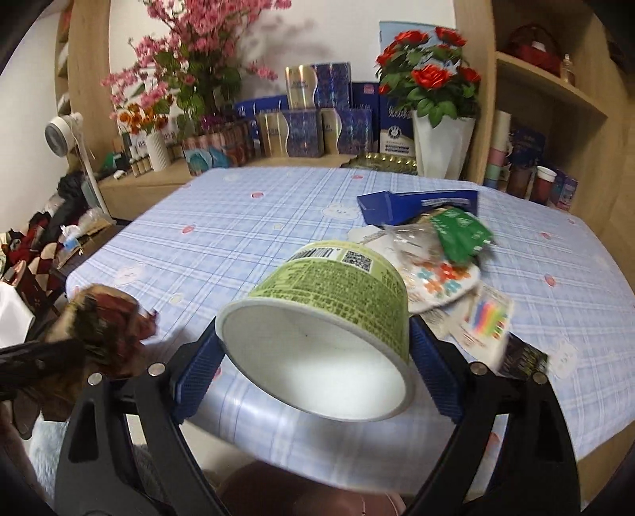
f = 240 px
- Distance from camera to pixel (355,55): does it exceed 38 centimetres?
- Yes.
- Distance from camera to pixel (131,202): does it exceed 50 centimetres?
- Yes.
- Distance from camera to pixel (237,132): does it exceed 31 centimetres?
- Yes.
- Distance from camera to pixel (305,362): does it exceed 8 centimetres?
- Yes.
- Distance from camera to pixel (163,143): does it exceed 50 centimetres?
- Yes.
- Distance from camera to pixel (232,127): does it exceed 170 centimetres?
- No.
